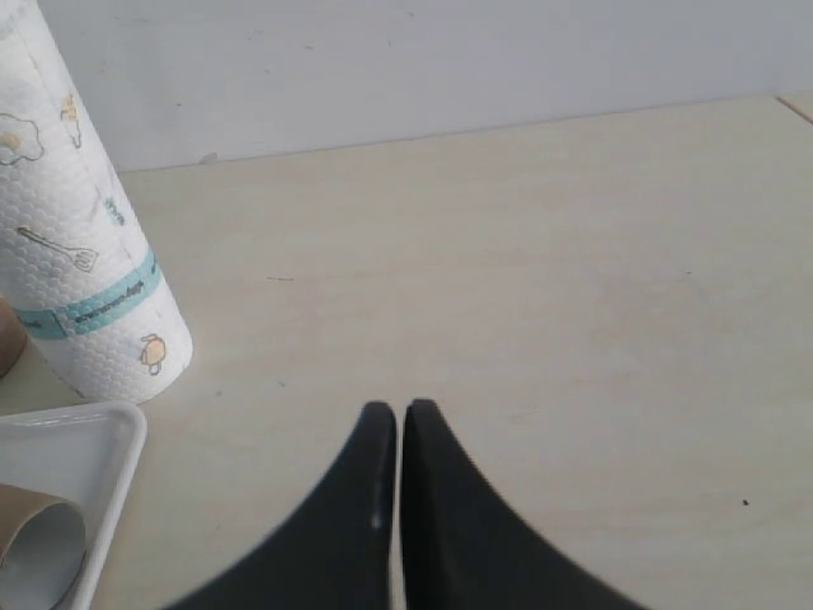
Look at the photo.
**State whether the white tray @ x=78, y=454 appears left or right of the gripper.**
left

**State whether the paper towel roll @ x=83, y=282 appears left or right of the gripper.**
left

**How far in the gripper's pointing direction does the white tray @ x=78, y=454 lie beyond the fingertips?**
approximately 21.0cm

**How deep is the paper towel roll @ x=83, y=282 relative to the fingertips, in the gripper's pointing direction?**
approximately 21.9cm

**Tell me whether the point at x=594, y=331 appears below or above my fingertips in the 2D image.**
above

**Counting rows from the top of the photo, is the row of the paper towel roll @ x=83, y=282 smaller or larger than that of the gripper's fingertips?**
smaller

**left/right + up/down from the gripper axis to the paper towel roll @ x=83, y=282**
17.1cm left, 4.9cm down

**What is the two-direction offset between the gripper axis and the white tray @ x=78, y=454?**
18.7cm left, 15.3cm down

